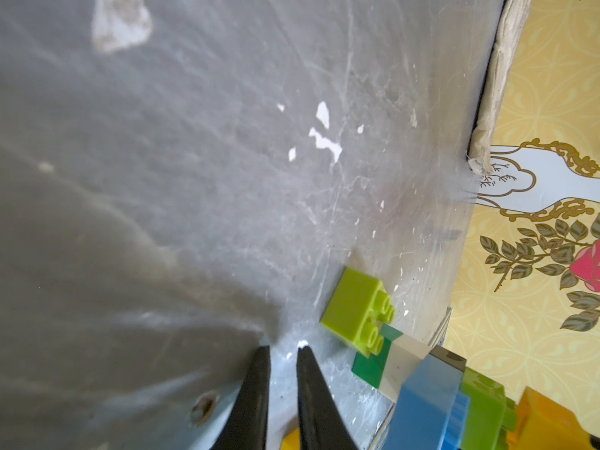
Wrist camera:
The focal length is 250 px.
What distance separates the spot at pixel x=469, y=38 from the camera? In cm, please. about 23.6 cm
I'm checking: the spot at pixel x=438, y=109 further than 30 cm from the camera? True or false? false
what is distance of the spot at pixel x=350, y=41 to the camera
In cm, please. about 9.6 cm
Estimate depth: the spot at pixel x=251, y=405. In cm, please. about 6.6 cm
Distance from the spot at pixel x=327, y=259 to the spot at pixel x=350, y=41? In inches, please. about 3.3 in
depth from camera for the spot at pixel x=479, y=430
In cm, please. about 14.3 cm
